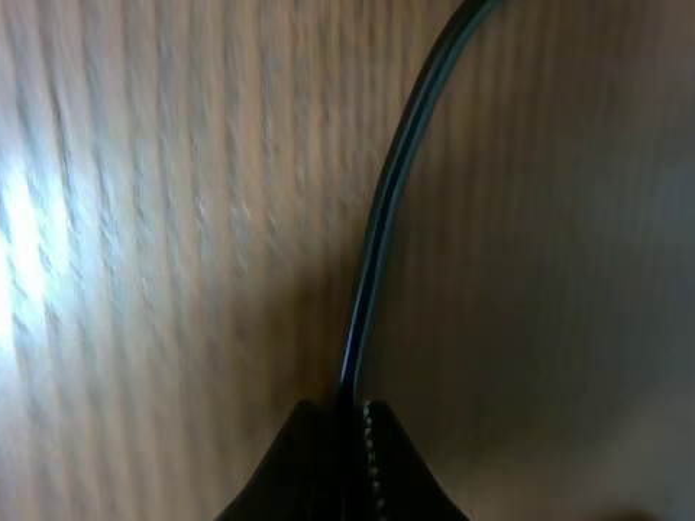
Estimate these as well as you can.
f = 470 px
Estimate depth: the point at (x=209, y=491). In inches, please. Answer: Close to 3.9 in.
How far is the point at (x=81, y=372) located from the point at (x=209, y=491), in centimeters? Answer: About 3.7 cm, straight-line.
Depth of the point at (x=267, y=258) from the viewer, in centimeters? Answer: Roughly 8.9 cm from the viewpoint.
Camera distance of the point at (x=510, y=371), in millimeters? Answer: I'd say 109 mm.
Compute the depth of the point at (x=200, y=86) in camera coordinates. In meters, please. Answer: 0.079 m from the camera.
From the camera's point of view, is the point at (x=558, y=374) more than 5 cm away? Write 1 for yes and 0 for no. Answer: 1
